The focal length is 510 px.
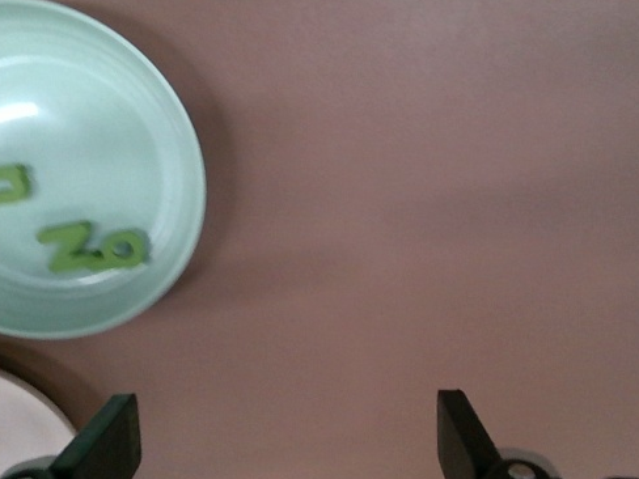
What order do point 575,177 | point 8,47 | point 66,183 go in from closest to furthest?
point 8,47, point 66,183, point 575,177

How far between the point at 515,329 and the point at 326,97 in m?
0.22

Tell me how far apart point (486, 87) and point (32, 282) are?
1.038ft

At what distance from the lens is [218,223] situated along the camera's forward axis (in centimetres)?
33.1

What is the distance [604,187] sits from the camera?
1.125ft

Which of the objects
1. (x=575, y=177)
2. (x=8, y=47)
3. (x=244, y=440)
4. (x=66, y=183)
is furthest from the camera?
(x=244, y=440)

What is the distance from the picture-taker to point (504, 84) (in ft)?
1.03

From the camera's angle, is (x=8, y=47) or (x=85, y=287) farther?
(x=85, y=287)

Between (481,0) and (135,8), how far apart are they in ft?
0.68

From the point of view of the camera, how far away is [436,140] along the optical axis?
324mm

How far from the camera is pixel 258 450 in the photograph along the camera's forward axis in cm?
39.2

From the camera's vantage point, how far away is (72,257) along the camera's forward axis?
320 millimetres

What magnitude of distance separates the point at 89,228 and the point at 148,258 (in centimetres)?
4.1

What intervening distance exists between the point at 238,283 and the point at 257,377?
0.245 ft

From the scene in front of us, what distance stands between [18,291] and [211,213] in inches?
5.20

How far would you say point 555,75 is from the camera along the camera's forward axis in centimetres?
31.6

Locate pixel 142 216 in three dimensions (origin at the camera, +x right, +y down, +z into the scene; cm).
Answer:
(-11.2, -1.5, 32.0)

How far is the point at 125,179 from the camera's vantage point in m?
0.31

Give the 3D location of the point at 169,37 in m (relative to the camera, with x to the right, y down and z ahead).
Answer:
(-0.089, -0.120, 0.293)

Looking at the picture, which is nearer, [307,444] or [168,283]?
[168,283]

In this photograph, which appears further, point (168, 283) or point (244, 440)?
point (244, 440)

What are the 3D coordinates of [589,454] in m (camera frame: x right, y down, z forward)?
(0.221, 0.176, 0.417)

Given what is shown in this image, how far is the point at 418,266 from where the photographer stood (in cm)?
35.2
